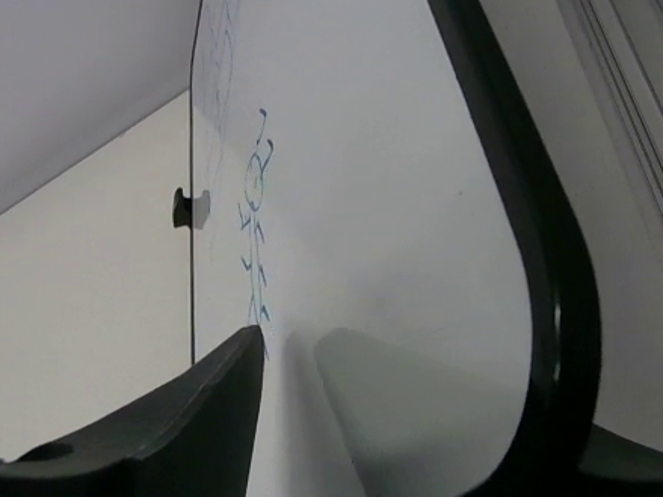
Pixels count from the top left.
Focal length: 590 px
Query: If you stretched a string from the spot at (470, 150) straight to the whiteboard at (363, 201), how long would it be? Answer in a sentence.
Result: It's about 37 mm.
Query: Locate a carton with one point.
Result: I can't answer that: there isn't a carton in the photo.
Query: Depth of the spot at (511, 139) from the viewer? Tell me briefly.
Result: Roughly 69 mm.
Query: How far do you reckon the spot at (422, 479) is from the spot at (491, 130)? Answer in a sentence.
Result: It comes to 48 mm.
